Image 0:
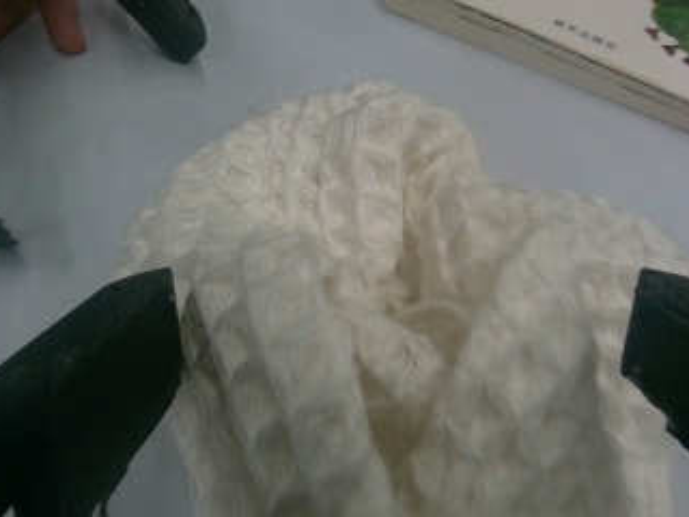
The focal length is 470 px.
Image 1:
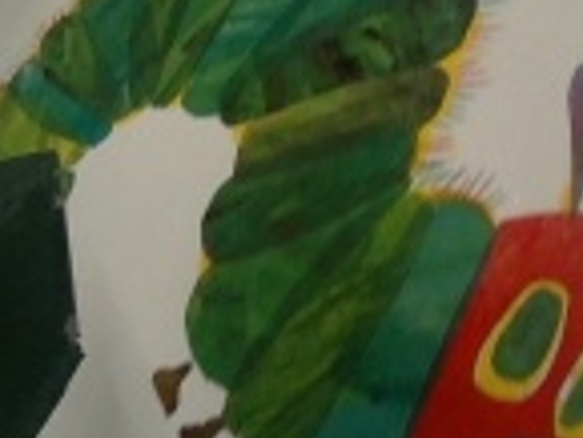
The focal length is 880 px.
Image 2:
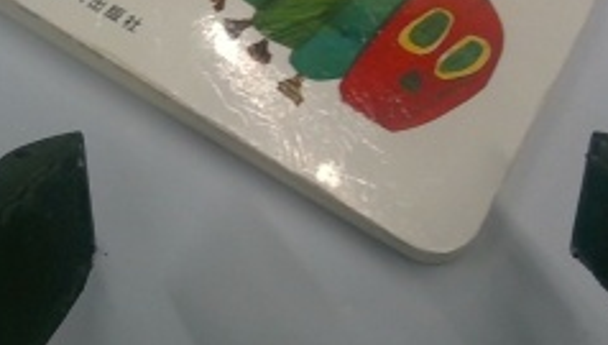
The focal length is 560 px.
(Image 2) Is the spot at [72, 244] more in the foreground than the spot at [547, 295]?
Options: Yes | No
Yes
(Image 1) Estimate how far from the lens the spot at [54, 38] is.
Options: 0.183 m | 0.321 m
0.183 m
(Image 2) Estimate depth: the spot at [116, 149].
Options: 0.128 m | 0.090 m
0.128 m
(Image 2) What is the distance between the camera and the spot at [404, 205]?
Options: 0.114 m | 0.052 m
0.114 m
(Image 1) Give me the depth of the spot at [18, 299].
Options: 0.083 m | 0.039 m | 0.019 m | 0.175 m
0.083 m
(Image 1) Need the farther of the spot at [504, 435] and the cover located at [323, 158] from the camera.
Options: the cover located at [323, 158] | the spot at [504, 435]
the cover located at [323, 158]
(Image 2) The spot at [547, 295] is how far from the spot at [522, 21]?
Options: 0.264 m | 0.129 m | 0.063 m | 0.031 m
0.063 m
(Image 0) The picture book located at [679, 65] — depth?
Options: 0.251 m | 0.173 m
0.173 m
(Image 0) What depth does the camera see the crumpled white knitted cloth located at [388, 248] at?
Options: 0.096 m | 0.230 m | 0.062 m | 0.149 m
0.096 m
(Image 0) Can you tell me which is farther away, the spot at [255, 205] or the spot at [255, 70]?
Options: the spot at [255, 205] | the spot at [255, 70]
the spot at [255, 70]
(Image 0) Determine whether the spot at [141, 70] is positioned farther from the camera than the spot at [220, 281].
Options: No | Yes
Yes
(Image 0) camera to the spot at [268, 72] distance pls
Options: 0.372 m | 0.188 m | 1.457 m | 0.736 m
0.188 m
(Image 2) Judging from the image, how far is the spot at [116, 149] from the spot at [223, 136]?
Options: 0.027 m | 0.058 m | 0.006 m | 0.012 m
0.027 m
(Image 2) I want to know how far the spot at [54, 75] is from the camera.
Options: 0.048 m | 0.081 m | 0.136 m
0.136 m
